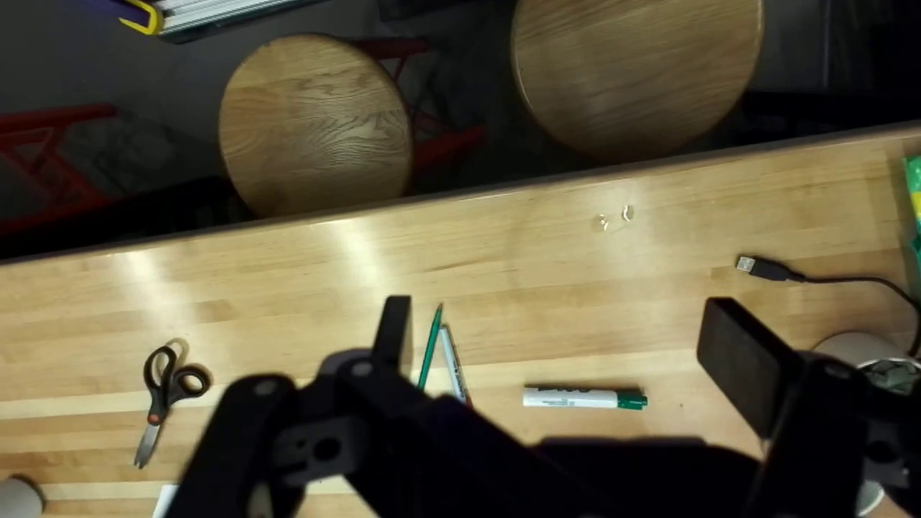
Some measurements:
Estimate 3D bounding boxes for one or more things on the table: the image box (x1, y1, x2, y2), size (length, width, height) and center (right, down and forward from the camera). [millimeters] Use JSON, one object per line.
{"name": "white pen", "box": [522, 388, 648, 410], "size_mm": [117, 16, 18], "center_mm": [122, 136, 525]}

